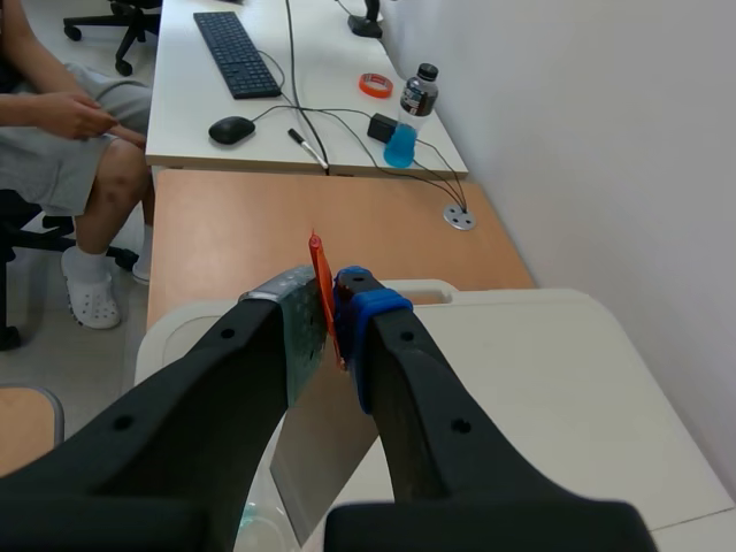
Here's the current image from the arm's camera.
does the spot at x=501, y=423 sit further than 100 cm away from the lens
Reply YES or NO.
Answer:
NO
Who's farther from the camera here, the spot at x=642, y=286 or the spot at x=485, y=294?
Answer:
spot at x=642, y=286
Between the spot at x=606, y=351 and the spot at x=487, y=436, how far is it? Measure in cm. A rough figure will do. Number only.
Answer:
52
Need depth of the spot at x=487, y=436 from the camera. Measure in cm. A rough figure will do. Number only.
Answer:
6
